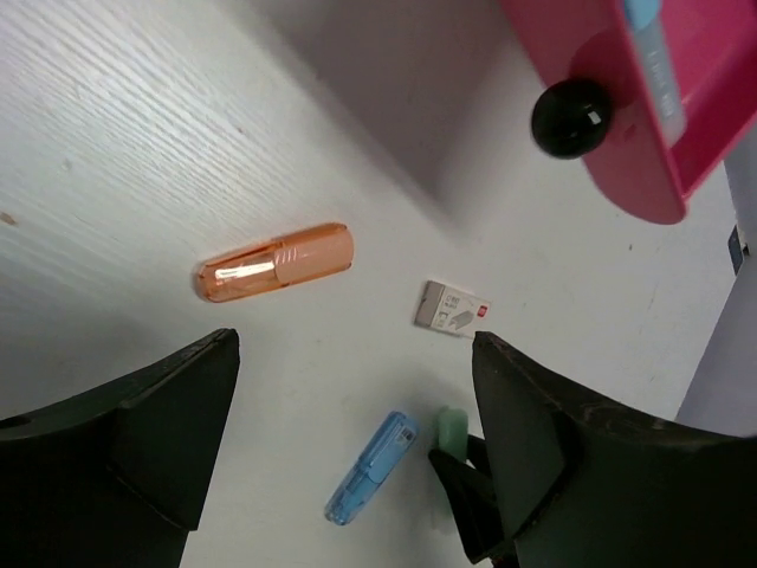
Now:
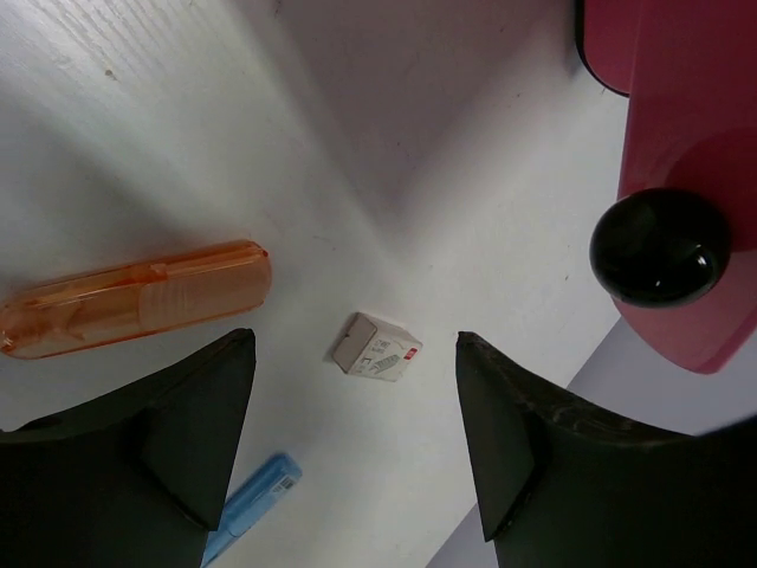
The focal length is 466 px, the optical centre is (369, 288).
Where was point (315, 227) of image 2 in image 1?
[377, 212]
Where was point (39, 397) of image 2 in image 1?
hidden
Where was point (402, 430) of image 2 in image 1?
hidden
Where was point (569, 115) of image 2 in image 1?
hidden
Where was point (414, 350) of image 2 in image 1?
[485, 308]
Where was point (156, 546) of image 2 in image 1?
on the gripper
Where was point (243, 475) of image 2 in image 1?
[370, 429]
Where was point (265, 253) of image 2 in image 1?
[345, 227]
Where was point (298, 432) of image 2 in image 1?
[407, 392]
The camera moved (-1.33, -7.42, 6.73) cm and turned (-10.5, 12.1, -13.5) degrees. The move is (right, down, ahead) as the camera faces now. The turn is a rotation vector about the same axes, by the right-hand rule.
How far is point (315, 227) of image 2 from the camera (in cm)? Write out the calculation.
In image 1: (377, 212)
Lens distortion: small
Corrected for the turn = (377, 212) rotated by (10.5, -12.1, 13.5) degrees = (305, 111)
Disparity in y = 111 - 227 = -116 px
Pixels from centre = 111 - 288 = -177 px
Depth = (focal length * move down - pixels from centre * move ahead) / disparity = (466 * (-7.42) - (-177) * 6.73) / (-116) = (-3457.72 - (-1191.21)) / (-116) = -2266.51 / (-116) = 19.5 cm
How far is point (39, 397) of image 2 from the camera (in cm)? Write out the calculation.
In image 1: hidden, so can't triangulate
Depth ~ 14.9 cm
